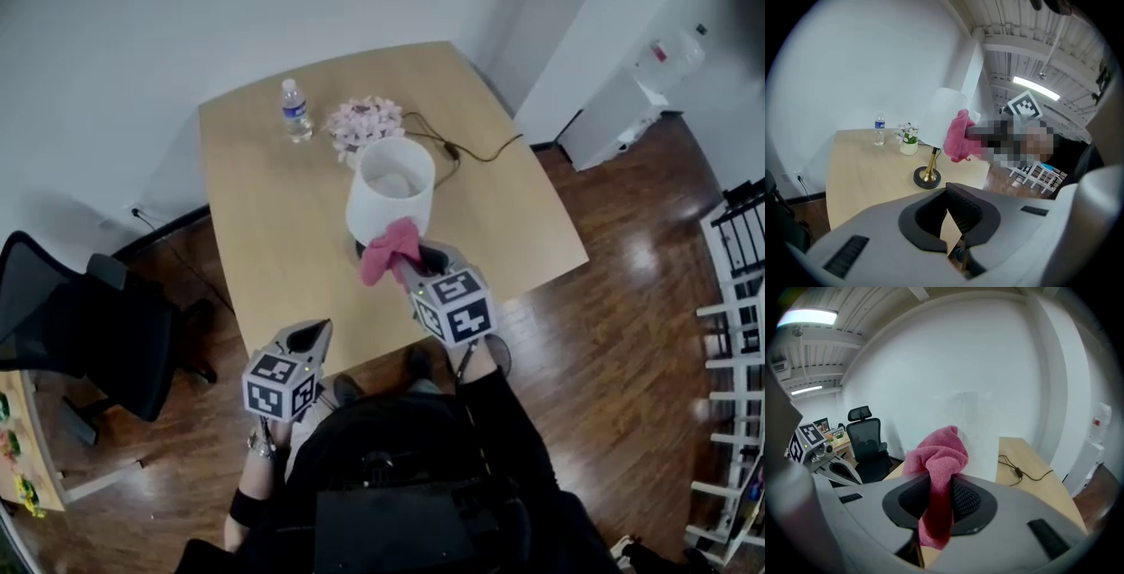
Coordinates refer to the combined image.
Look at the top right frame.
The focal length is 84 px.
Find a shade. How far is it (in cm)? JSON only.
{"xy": [941, 118], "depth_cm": 22.9}
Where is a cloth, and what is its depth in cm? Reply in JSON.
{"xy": [958, 138], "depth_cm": 20.0}
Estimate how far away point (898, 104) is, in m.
0.800
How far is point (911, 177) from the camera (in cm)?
35.9
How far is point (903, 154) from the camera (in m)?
0.502
